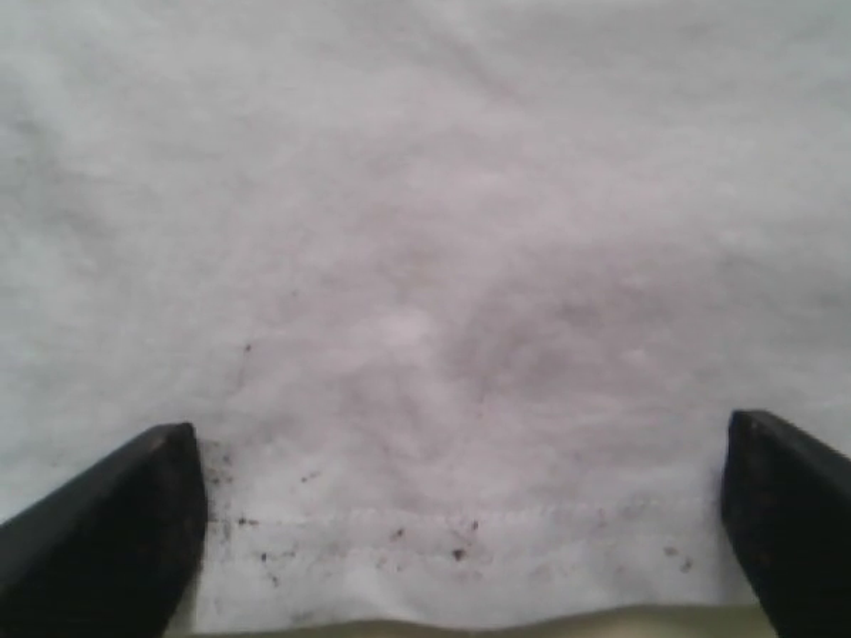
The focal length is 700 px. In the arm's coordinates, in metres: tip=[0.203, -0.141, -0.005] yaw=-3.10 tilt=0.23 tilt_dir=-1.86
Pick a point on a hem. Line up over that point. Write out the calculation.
Hem: pixel (456, 591)
Where the gripper would land: (460, 460)
Offset right in the picture ≈ -0.001 m
Offset up in the picture ≈ -0.021 m
Picture right, in the arm's axes = (cos(yaw), sin(yaw)) = (cos(-3.10), sin(-3.10)) = (-0.999, -0.042)
Picture up, in the arm's axes = (-sin(yaw), cos(yaw)) = (0.042, -0.999)
Move = offset right × picture right + offset up × picture up = -0.001 × (-0.999, -0.042) + (-0.021) × (0.042, -0.999) = (0.000, 0.021) m
Goal = tip + move = (0.203, -0.141) + (0.000, 0.021) = (0.203, -0.120) m
Distance to move = √(0.000² + 0.021²) = 0.021 m
Already lined up (within 0.02 m)? 0.021 ≥ 0.02, so no
